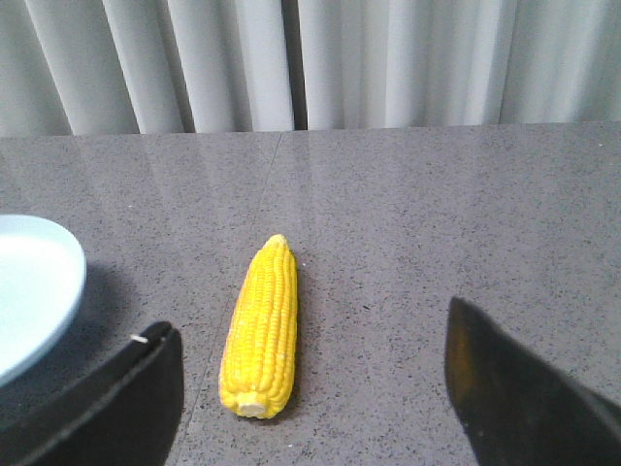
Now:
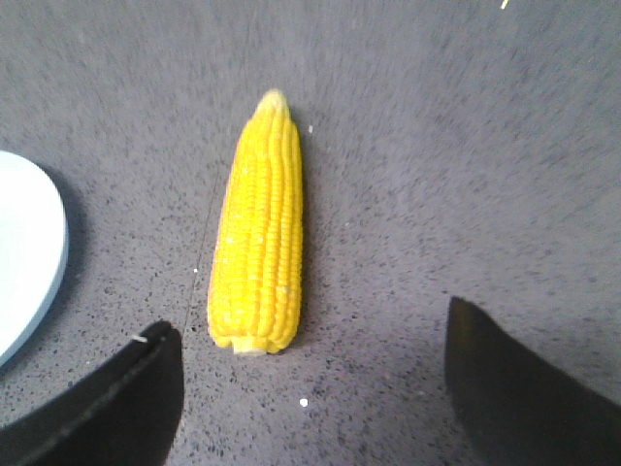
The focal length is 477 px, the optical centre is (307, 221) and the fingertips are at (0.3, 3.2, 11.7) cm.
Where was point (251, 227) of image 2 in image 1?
[259, 313]
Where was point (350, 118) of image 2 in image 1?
[334, 258]
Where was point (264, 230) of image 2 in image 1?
[268, 314]
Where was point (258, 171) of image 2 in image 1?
[265, 278]
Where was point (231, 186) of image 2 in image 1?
[244, 290]
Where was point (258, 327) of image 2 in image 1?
[261, 380]
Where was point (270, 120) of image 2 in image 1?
[275, 249]
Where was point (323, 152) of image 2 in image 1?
[313, 280]
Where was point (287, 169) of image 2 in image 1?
[287, 279]
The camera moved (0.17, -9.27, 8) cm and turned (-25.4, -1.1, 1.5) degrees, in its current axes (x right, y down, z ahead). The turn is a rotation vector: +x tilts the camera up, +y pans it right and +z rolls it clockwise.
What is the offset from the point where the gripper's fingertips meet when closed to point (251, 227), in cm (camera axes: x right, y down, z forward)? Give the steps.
In image 1: (259, 313)
Lens distortion: small
Without the rotation = (259, 313) rotated by (25.4, 1.1, -1.5) degrees = (267, 99)
Parallax in y = 99 − 227 = -128 px
Pixels from centre = 99 − 221 = -122 px
Depth = (focal length × move down − pixels from centre × move ahead) / parallax = (477 × (-9.27) − (-122) × 8) / (-128) = (-4421.79 − (-976)) / (-128) = -3445.79 / (-128) = 26.9 cm
Right of the camera = (x − centre x) × depth / focal length = (251 − 307) × 26.9 / 477 = -3.2 cm
Down from the camera = (y − centre y) × depth / focal length = (227 − 221) × 26.9 / 477 = 0.3 cm
Offset = (right, down, depth) − fingertips = (-3.2, 0.3, 26.9) − (0.3, 3.2, 11.7) = (-3.5, -2.9, 15.2) cm
Would closing now pinch that exact spot? no
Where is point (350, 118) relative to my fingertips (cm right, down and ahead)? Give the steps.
In image 1: (334, 258)
Lens distortion: small
Without the rotation = (334, 258) rotated by (25.4, 1.1, -1.5) degrees = (344, 37)
Parallax in y = 37 − 118 = -81 px
Pixels from centre = 37 − 221 = -184 px
Depth = (focal length × move down − pixels from centre × move ahead) / parallax = (477 × (-9.27) − (-184) × 8) / (-81) = (-4421.79 − (-1472)) / (-81) = -2949.79 / (-81) = 36.4 cm
Right of the camera = (x − centre x) × depth / focal length = (350 − 307) × 36.4 / 477 = 3.3 cm
Down from the camera = (y − centre y) × depth / focal length = (118 − 221) × 36.4 / 477 = -7.9 cm
Offset = (right, down, depth) − fingertips = (3.3, -7.9, 36.4) − (0.3, 3.2, 11.7) = (3.0, -11.1, 24.7) cm
Would closing now pinch that exact spot? no
